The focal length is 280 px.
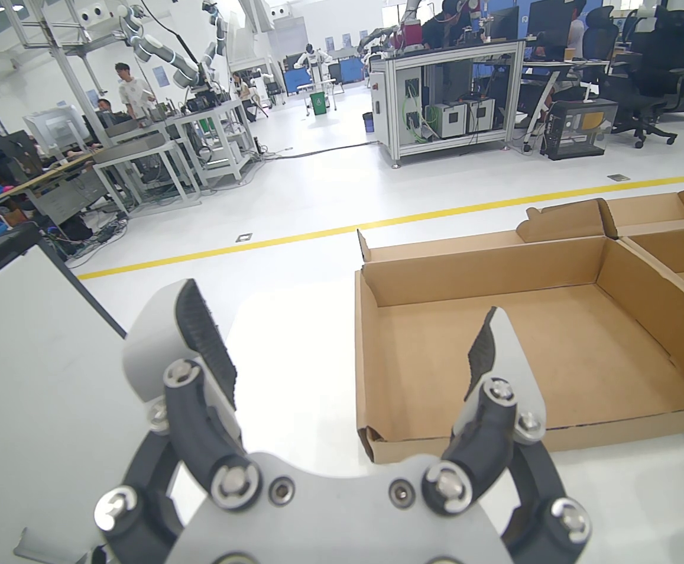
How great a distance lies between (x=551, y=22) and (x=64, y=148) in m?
4.965

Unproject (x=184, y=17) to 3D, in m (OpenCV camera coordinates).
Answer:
(-2.411, -4.063, 4.154)

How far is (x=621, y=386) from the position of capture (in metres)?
0.248

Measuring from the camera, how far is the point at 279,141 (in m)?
4.567

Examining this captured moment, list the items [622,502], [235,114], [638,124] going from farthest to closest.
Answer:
[235,114]
[638,124]
[622,502]

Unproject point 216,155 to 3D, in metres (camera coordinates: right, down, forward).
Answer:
(-1.538, -1.549, 3.452)

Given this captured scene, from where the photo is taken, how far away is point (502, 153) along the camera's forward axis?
2.790m

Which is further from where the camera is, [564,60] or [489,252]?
[564,60]

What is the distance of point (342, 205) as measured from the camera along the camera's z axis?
249.1 centimetres

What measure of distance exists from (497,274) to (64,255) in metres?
3.847

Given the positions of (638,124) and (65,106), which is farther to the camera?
(65,106)

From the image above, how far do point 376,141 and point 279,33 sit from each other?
383.5cm

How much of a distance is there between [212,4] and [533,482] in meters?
4.555

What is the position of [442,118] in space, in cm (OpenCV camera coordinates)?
(98.5, -160.4, 278.9)

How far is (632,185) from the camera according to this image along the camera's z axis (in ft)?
6.606

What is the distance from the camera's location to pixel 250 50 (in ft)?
17.924

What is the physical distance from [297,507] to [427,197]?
2.501 metres

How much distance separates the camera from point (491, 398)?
0.076 metres

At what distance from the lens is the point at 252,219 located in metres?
2.601

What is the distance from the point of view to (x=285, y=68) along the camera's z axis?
5952mm

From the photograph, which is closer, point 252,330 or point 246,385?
point 246,385

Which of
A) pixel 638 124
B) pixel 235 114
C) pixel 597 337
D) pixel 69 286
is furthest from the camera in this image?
pixel 235 114

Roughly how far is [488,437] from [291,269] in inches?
73.00
